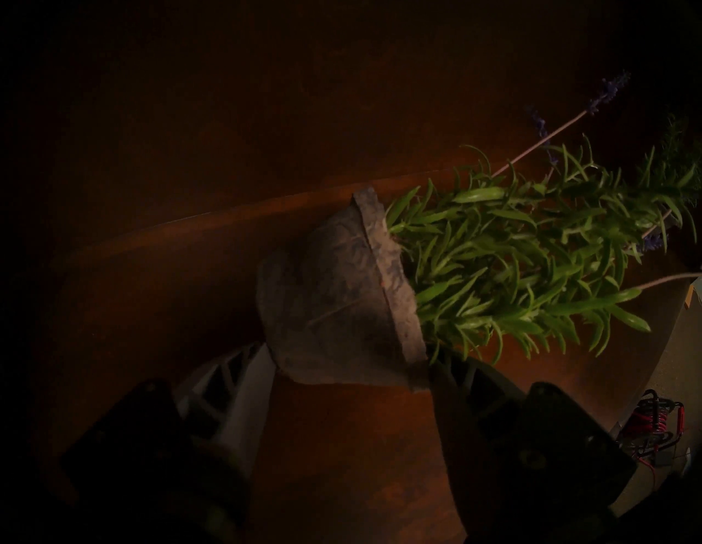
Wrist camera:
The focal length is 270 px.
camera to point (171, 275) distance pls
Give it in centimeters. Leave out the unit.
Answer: 17.4
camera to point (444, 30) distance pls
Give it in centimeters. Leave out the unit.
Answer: 16.0
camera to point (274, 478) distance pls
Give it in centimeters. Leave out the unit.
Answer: 12.0
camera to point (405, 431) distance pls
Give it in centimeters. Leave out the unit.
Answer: 14.0
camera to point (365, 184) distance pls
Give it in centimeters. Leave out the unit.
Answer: 25.0
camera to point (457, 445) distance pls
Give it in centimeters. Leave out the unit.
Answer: 7.4
